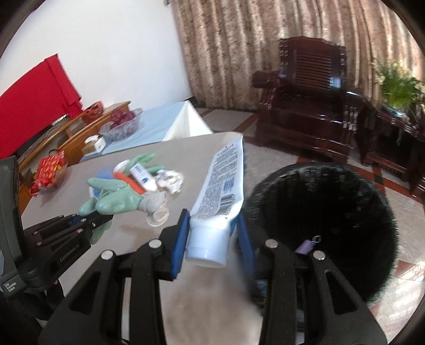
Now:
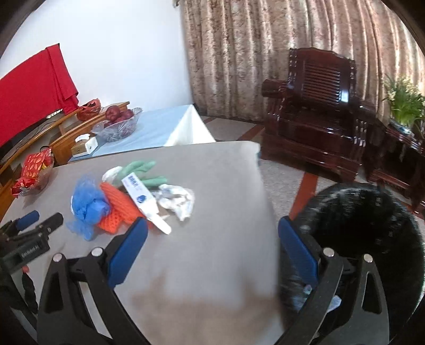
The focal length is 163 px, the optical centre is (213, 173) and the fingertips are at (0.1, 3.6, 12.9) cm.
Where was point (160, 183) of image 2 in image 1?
[158, 170]
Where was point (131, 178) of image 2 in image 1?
[137, 167]
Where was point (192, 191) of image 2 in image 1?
[182, 173]
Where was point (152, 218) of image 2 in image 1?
[152, 193]
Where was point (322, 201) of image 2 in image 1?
[279, 176]
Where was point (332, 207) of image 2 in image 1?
[291, 182]
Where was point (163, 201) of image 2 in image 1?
[160, 181]
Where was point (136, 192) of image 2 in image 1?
[141, 177]
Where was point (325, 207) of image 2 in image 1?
[282, 181]
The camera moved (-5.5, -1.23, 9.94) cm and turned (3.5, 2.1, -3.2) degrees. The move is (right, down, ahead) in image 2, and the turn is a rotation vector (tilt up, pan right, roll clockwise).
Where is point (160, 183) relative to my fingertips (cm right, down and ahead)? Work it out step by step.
Match in image 1: (158, 170)
Lens distortion: small
Corrected for the turn = (158, 170) rotated by (-3.5, -2.1, 3.2) degrees = (151, 177)
Shift in x = 151 - 160 = -9 px, too small to triangulate
Depth by eye ≈ 32.6 cm
Right of the camera ≈ -11.1 cm
Down from the camera ≈ 2.0 cm
From the fingertips = (right, down, depth) - fingertips = (-11.1, 2.0, 32.6) - (0.1, 3.6, 12.9) = (-11.2, -1.6, 19.7) cm
If I closed now, would that point be between the fingertips? no
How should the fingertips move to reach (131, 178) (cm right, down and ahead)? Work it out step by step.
Match in image 1: (137, 167)
Lens distortion: small
Corrected for the turn = (137, 167) rotated by (-3.5, -2.1, 3.2) degrees = (130, 172)
Shift in y = 172 - 178 = -6 px, too small to triangulate
Depth by eye ≈ 28.7 cm
Right of the camera ≈ -15.9 cm
Down from the camera ≈ 0.8 cm
From the fingertips = (right, down, depth) - fingertips = (-15.9, 0.8, 28.7) - (0.1, 3.6, 12.9) = (-16.0, -2.8, 15.8) cm
If I closed now, would that point be between the fingertips? no
